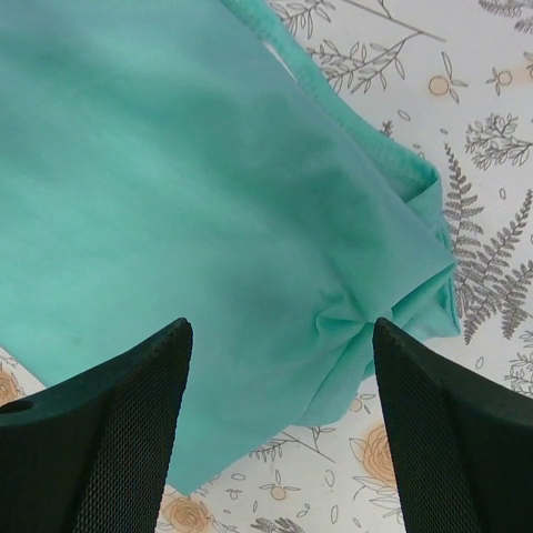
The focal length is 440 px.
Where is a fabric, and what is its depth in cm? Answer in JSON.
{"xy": [137, 172], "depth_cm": 19.9}
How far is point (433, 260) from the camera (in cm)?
16.6
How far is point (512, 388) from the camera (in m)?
0.219
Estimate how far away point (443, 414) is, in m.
0.082
